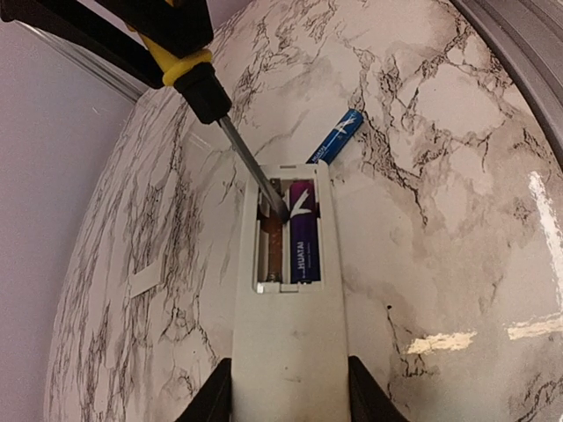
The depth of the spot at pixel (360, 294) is 12.2 cm.
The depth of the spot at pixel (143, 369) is 19.4 cm.
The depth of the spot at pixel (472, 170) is 11.1 cm.
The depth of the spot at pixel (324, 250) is 10.2 cm.
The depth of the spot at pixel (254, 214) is 11.1 cm.
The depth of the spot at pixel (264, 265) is 10.2 cm.
